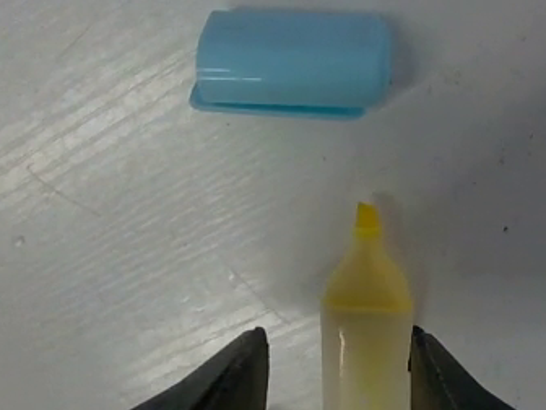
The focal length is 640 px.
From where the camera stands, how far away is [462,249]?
0.525ft

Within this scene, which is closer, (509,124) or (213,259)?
(509,124)

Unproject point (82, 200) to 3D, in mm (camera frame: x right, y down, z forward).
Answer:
(-49, -1, 176)

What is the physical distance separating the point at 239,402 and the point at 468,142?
83 mm

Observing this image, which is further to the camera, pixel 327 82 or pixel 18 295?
pixel 18 295

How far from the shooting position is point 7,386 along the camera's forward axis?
0.20 meters

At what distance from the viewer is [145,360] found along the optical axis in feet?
0.61

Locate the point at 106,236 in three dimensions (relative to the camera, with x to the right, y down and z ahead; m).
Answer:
(-0.044, 0.009, 0.177)

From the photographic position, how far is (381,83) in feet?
0.45

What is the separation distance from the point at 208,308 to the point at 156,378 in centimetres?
2.8

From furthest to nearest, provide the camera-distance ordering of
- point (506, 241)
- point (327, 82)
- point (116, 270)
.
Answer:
point (116, 270), point (506, 241), point (327, 82)

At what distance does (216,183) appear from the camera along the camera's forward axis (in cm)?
16.7

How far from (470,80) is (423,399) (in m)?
0.08

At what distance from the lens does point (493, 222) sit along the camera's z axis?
15.7 centimetres

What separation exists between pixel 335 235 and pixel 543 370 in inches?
2.70

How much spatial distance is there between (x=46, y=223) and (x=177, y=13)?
2.59 inches

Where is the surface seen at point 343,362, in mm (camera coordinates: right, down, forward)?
(19, 41, 166)

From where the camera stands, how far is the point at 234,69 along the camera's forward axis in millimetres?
138

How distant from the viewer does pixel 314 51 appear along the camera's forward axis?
136 mm

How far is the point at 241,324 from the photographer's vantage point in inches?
6.96

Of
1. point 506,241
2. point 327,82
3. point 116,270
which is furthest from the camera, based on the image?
point 116,270

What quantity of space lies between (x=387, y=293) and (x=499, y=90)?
56 millimetres
